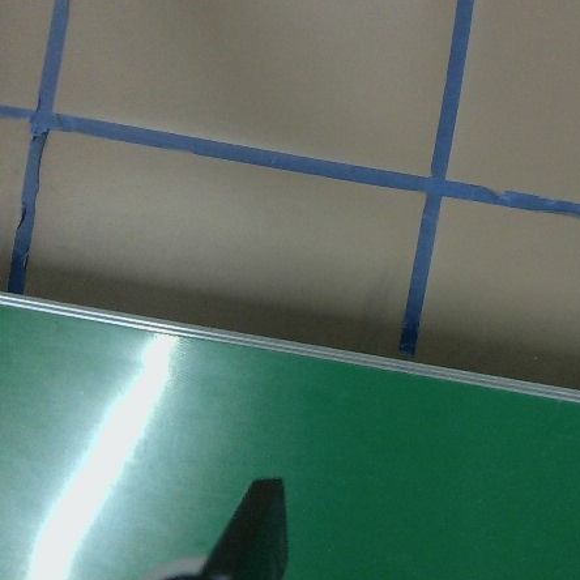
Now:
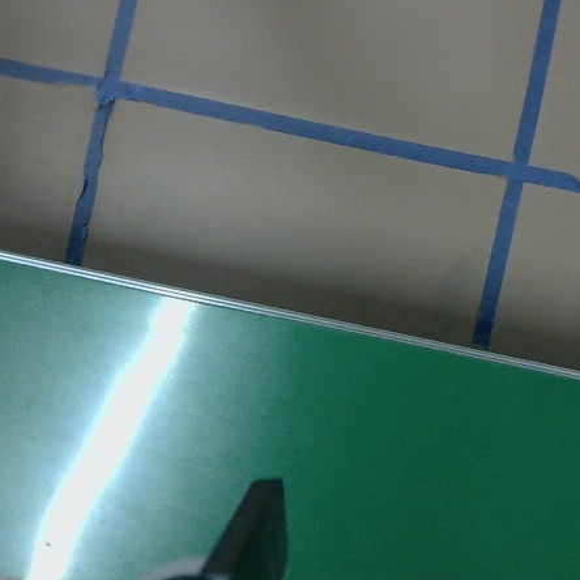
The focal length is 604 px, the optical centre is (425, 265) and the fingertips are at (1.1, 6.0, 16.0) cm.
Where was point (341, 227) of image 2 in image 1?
[269, 246]
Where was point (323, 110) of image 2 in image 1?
[248, 133]
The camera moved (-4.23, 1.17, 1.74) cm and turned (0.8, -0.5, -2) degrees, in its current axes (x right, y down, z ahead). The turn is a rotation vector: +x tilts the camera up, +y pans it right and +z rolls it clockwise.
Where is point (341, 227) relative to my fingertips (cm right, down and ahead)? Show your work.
Same point in image 1: (269, 246)
Lens distortion: small
Corrected for the turn = (269, 246) rotated by (-0.8, 0.5, 2) degrees = (275, 249)
Parallax in x = 275 - 341 = -66 px
Pixels from centre = 275 - 425 = -150 px
Depth = (focal length * move right - pixels from centre * move ahead) / parallax = (604 * (-4.23) - (-150) * 1.74) / (-66) = (-2554.92 - (-261)) / (-66) = -2293.92 / (-66) = 34.8 cm
Right of the camera = (x - centre x) * depth / focal length = (341 - 425) * 34.8 / 604 = -4.8 cm
Down from the camera = (y - centre y) * depth / focal length = (227 - 265) * 34.8 / 604 = -2.2 cm
Offset = (right, down, depth) - fingertips = (-4.8, -2.2, 34.8) - (1.1, 6.0, 16.0) = (-5.9, -8.2, 18.8) cm
Is that point where the fingertips would close? no
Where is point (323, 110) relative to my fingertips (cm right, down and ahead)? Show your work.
Same point in image 1: (248, 133)
Lens distortion: small
Corrected for the turn = (248, 133) rotated by (-0.8, 0.5, 2) degrees = (259, 136)
Parallax in x = 259 - 323 = -64 px
Pixels from centre = 259 - 425 = -166 px
Depth = (focal length * move right - pixels from centre * move ahead) / parallax = (604 * (-4.23) - (-166) * 1.74) / (-64) = (-2554.92 - (-288.84)) / (-64) = -2266.08 / (-64) = 35.4 cm
Right of the camera = (x - centre x) * depth / focal length = (323 - 425) * 35.4 / 604 = -6.0 cm
Down from the camera = (y - centre y) * depth / focal length = (110 - 265) * 35.4 / 604 = -9.1 cm
Offset = (right, down, depth) - fingertips = (-6.0, -9.1, 35.4) - (1.1, 6.0, 16.0) = (-7.1, -15.1, 19.4) cm
Is that point where the fingertips would close? no
